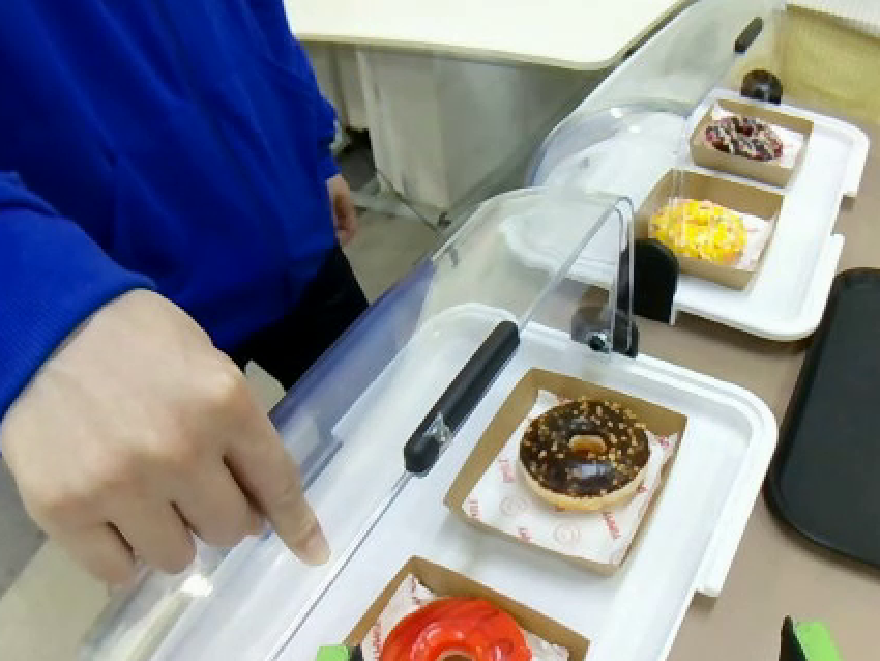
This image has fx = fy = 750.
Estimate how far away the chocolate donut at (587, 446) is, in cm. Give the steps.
Physical size ≈ 9.1 cm
Opposite edges: (520, 454), (649, 454)
Size in the image = 649 - 520 = 129 px
Depth = focal length × physical size / size in the image = 750 × 9.1 / 129 = 52.9 cm
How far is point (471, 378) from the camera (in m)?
0.339
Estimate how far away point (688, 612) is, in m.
0.478
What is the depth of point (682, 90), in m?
0.719
